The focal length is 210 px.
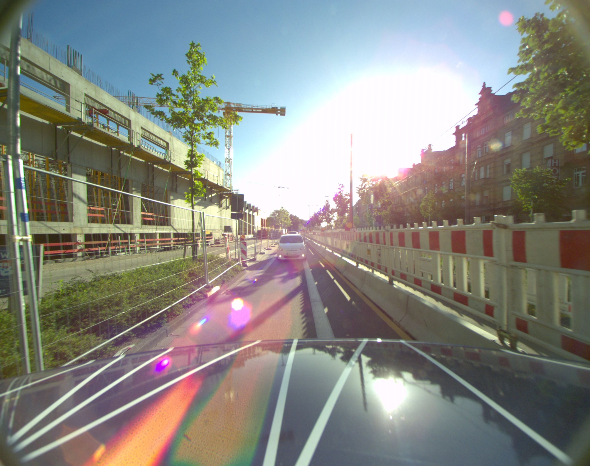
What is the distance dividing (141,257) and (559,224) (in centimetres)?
4108

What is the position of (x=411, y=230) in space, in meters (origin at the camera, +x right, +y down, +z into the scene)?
(26.72, -1.07, 47.92)

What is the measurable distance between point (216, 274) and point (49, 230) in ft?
40.3

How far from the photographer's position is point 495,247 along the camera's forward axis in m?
13.2

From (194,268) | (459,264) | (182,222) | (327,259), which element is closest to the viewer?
(459,264)

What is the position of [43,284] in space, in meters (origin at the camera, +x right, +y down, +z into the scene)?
(-4.81, 0.94, 3.95)

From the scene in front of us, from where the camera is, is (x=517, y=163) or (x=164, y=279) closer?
(x=164, y=279)

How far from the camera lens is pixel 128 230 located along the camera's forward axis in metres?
16.0

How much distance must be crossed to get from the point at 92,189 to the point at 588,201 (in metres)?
44.1

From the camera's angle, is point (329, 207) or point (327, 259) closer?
point (327, 259)

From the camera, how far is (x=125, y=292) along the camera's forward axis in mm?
4386

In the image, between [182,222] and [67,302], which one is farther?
[182,222]

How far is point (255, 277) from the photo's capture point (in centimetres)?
810

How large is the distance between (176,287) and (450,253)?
17.4ft

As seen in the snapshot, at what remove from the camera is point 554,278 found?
4.59 ft

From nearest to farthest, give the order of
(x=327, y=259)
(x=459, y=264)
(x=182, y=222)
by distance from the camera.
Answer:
(x=459, y=264) < (x=327, y=259) < (x=182, y=222)

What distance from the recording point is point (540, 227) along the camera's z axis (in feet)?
84.9

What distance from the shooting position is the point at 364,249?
5245 millimetres

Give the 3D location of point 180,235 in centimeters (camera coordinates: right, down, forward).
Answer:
(-1282, 0, 2302)

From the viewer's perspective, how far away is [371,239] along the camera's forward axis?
4.72 meters

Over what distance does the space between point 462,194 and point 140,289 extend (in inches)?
1586

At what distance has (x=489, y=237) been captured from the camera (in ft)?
103

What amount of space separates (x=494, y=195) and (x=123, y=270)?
43.4m
